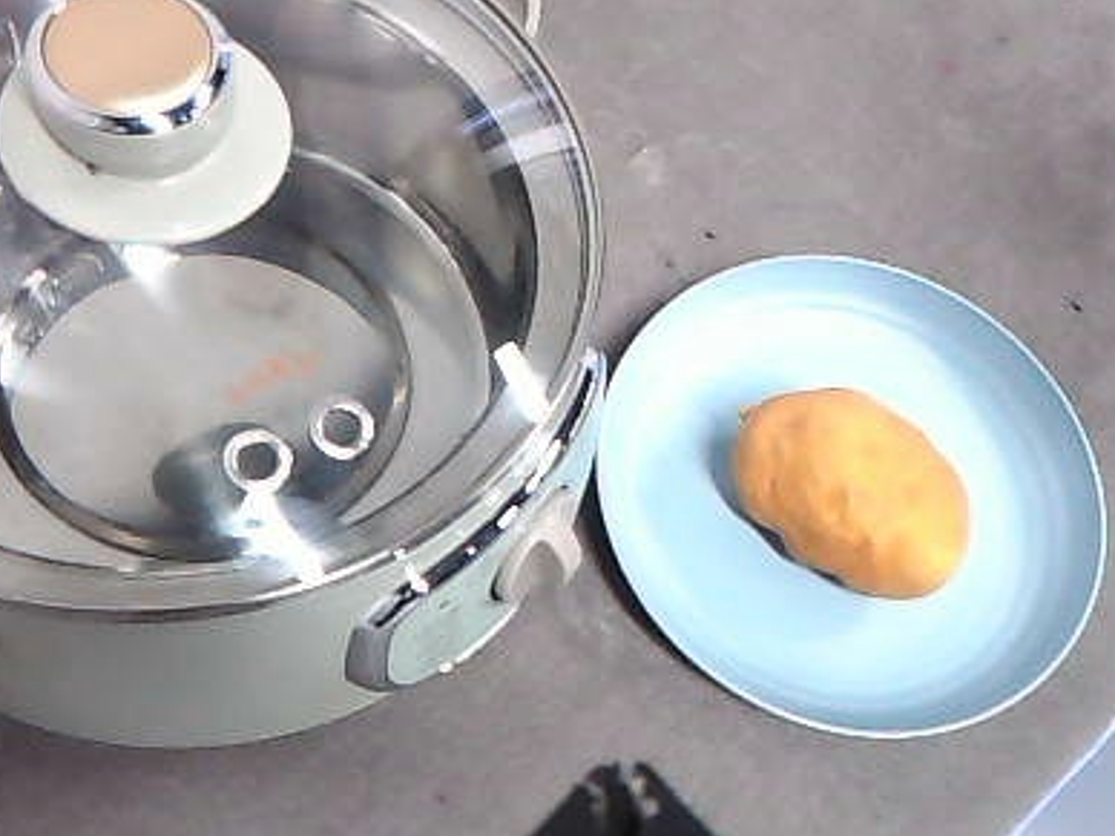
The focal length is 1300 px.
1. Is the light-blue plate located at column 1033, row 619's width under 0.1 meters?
No.
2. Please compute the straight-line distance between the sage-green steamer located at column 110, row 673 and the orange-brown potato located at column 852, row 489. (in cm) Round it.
25 centimeters.
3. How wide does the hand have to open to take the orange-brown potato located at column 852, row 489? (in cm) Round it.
6 centimeters.
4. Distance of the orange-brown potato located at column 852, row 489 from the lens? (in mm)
459 millimeters.
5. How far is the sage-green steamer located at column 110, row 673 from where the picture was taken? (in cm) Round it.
34 centimeters.
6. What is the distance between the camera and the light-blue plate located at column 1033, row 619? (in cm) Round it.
49 centimeters.
